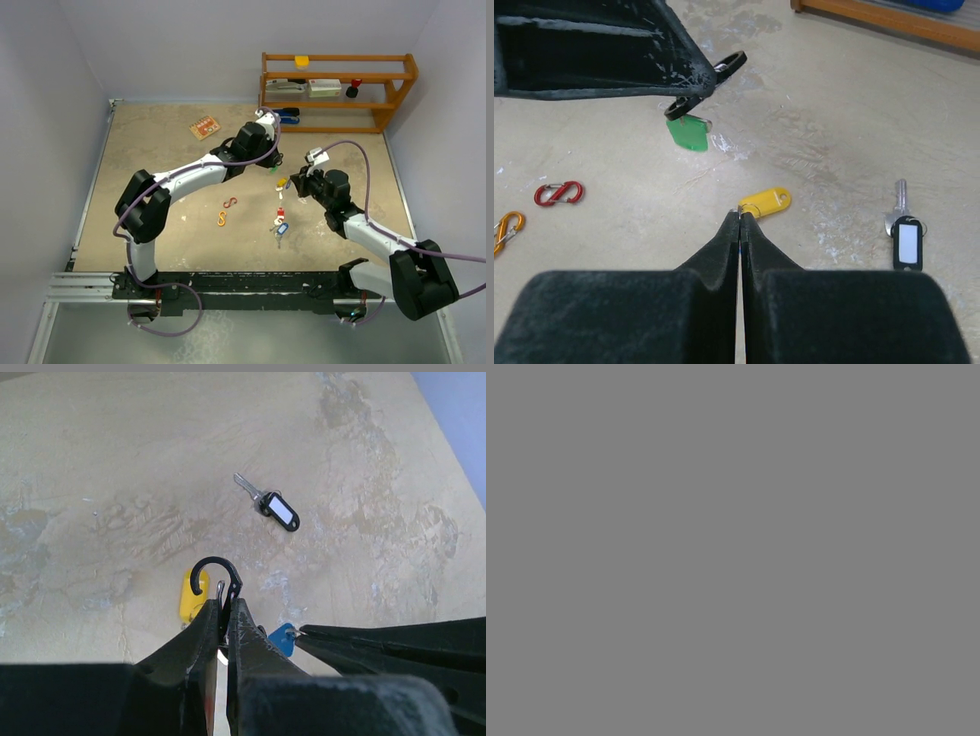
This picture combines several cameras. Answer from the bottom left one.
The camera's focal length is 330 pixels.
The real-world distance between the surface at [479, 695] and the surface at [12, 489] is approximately 310 millimetres.
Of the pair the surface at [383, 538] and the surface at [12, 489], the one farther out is the surface at [383, 538].
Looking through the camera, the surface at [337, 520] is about 365 millimetres away.
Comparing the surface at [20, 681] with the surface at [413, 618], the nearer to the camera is the surface at [20, 681].
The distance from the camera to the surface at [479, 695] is 132 millimetres.
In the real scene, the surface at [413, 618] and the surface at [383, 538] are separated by 102 millimetres, point to point.
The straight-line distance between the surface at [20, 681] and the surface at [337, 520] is 359 millimetres.
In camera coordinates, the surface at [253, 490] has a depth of 326 millimetres.
